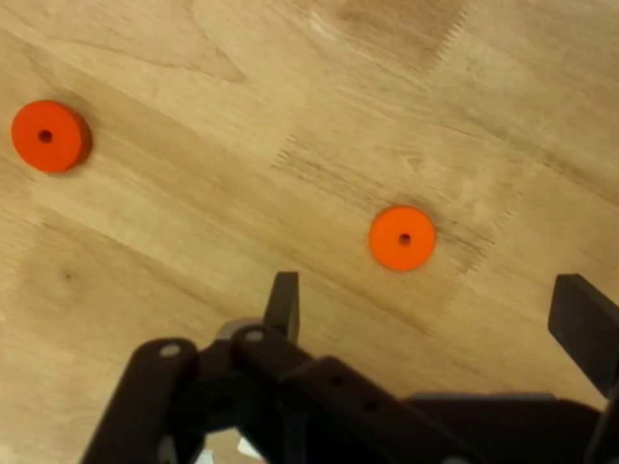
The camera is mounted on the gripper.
lighter disc position in the image = (403, 238)
redder disc in frame = 1
3D dist the surface at (66, 37) to the surface at (449, 24) = 19.9 cm
